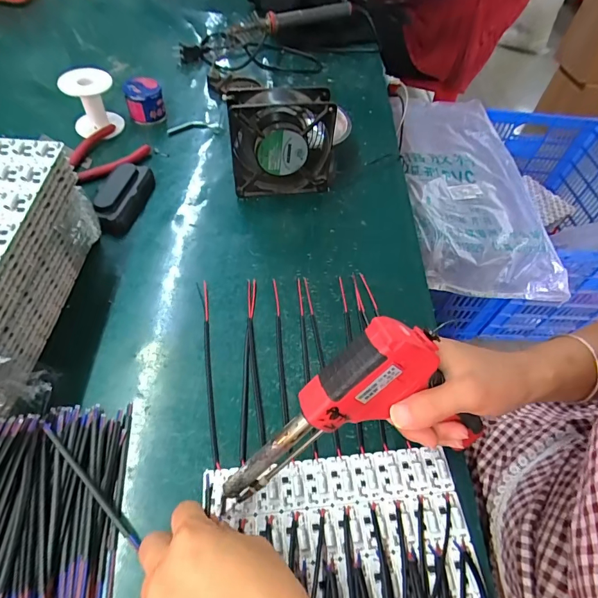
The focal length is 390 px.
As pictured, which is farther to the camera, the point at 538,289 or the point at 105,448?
the point at 538,289

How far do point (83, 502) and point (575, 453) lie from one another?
0.418 meters

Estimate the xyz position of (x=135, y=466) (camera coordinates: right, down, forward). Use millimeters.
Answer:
(-131, 134, 314)

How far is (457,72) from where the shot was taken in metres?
1.325

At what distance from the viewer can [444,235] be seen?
90.3cm

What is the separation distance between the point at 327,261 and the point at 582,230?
3.158 ft

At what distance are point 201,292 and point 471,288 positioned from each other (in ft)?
2.344

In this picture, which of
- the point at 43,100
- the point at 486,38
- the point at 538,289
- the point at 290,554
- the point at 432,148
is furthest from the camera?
the point at 486,38

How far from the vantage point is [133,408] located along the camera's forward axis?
342 millimetres

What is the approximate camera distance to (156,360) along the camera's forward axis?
1.209 feet

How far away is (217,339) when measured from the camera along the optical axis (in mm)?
386

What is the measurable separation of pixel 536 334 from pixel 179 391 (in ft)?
4.060

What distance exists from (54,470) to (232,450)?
0.130 m

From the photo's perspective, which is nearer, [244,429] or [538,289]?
[244,429]

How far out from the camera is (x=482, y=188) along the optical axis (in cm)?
104.4

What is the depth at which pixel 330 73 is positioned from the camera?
27.08 inches

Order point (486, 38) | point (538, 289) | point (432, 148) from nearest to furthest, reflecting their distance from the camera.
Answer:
point (538, 289)
point (432, 148)
point (486, 38)

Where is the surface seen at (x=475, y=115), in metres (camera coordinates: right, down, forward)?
(0.572, -0.593, 1.270)

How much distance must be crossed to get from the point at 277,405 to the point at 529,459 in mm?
273

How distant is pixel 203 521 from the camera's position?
228 mm

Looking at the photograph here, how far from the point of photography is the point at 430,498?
0.309 meters

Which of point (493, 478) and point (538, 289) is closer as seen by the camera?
point (493, 478)

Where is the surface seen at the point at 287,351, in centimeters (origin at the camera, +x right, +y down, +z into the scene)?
(-1.2, 5.1, 38.4)
